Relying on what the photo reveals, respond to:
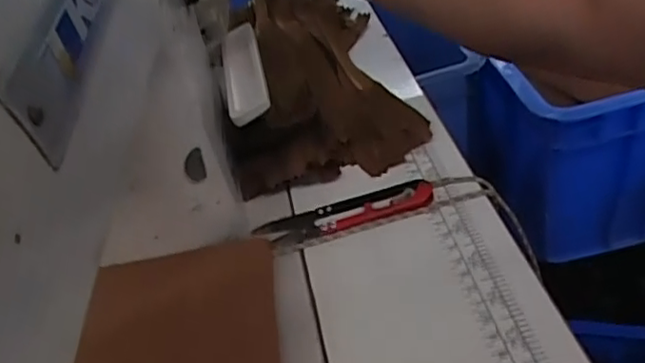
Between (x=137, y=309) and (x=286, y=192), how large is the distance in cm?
12.1

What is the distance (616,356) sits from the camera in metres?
0.73

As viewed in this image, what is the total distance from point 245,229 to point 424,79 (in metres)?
0.31

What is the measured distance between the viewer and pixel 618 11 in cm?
40.9

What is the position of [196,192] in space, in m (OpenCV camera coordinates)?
(-0.066, 0.006, 0.329)

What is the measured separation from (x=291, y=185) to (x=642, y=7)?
0.26m

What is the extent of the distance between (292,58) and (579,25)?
7.63 inches

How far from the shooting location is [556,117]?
0.52 metres

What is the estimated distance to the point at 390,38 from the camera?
53.1 centimetres

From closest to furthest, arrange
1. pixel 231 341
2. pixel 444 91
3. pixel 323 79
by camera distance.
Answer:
pixel 231 341 < pixel 323 79 < pixel 444 91

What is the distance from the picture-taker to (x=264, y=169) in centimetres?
39.0

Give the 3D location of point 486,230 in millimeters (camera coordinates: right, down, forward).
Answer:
(90, 27, 344)

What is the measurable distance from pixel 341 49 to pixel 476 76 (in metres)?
0.16

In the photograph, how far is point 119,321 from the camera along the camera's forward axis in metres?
0.31

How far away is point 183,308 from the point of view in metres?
0.32

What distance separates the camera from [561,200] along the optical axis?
1.967ft

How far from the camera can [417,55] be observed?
560mm

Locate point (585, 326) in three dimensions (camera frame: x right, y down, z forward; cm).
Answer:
(31.4, 17.3, 74.9)

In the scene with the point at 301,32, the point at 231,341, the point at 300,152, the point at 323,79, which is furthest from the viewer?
the point at 301,32

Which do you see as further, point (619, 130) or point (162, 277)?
point (619, 130)

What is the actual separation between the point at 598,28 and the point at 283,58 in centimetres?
21.4

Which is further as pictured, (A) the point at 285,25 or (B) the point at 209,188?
(A) the point at 285,25

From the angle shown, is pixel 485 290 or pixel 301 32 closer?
pixel 485 290
